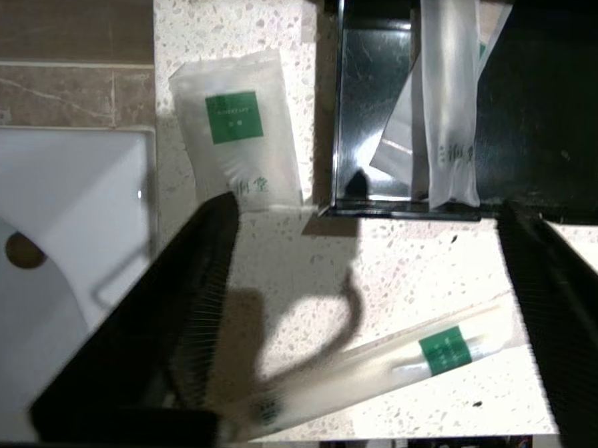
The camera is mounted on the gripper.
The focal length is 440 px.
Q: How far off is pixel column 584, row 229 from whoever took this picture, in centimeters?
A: 28.0
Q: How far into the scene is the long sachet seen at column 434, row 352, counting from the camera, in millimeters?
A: 274
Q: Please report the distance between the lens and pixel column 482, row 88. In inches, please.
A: 10.4
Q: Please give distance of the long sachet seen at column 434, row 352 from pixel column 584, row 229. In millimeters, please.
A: 133
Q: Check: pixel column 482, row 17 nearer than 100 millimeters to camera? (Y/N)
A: N
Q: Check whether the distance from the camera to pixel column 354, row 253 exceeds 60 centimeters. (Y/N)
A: N
